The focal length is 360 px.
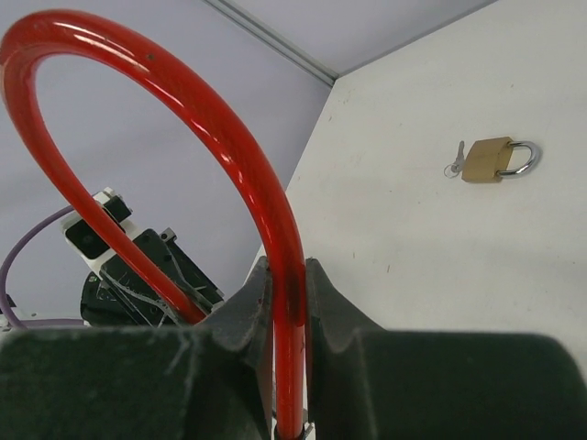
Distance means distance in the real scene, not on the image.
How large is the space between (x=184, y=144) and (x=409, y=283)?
64.0 centimetres

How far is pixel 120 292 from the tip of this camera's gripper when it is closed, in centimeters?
23.1

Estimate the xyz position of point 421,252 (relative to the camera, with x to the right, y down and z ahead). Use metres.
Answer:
(0.147, 0.035, 0.414)

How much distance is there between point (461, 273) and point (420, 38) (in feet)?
1.525

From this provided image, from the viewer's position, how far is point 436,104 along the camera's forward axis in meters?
0.506

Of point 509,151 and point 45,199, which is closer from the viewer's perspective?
point 509,151

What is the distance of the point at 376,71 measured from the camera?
0.714 meters

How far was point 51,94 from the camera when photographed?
73.1cm

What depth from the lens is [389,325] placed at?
410 mm

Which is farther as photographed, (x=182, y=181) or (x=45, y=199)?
(x=182, y=181)

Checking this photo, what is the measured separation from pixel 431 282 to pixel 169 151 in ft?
2.201

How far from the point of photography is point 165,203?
0.846 m

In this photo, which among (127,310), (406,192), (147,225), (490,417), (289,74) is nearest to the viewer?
(490,417)

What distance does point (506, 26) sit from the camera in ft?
1.469

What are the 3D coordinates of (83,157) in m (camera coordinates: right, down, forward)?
(-0.460, -0.142, 0.768)

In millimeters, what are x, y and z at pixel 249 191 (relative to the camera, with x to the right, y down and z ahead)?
(-14, -9, 107)

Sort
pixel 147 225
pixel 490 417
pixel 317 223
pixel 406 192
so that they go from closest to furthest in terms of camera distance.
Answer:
pixel 490 417
pixel 406 192
pixel 317 223
pixel 147 225

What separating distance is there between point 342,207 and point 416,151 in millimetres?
161

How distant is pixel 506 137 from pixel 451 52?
23.4cm

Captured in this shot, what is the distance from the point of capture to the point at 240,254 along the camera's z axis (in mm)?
931

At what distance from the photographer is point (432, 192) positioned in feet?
1.444

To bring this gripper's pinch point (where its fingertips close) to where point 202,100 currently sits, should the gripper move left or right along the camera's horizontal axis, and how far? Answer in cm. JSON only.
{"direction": "left", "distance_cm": 2.4}

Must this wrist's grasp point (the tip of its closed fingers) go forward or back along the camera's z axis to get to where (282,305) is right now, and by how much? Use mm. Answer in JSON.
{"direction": "back", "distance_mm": 25}

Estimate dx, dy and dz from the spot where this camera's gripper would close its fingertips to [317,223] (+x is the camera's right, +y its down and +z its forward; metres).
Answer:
(0.044, -0.016, 0.513)

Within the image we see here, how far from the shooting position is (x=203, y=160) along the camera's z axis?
2.840 ft
